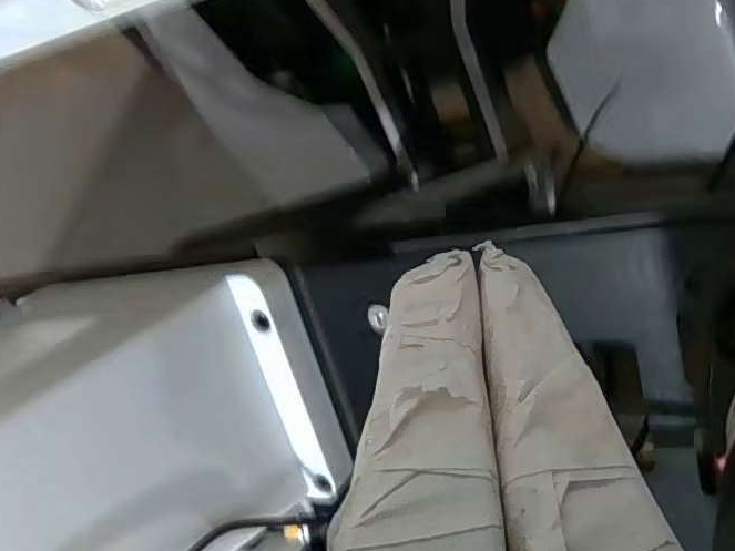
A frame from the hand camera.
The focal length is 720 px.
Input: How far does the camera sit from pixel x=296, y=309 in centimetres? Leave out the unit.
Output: 33.8
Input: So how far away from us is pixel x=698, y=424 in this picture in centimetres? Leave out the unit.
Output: 23.5
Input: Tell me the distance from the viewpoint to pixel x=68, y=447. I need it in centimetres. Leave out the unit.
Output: 26.9
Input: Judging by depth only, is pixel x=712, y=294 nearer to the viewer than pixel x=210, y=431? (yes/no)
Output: Yes.
